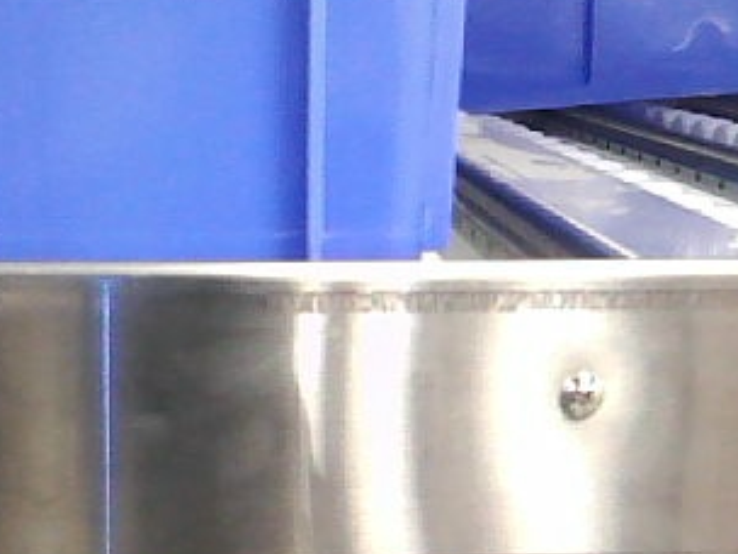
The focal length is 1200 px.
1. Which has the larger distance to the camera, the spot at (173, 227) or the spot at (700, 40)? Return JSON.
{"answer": "spot at (700, 40)"}
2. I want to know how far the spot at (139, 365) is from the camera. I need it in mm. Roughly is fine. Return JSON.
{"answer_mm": 234}
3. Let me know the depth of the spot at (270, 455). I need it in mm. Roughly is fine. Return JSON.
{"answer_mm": 242}
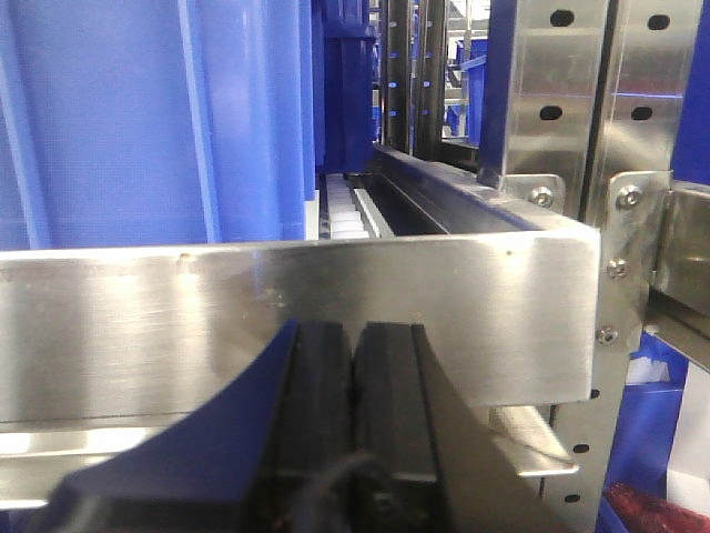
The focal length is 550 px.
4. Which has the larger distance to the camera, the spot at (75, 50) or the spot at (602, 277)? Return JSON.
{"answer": "spot at (602, 277)"}
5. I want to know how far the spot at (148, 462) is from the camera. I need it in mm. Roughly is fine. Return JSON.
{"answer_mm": 63}
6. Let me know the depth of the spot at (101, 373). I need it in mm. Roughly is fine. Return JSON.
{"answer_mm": 199}
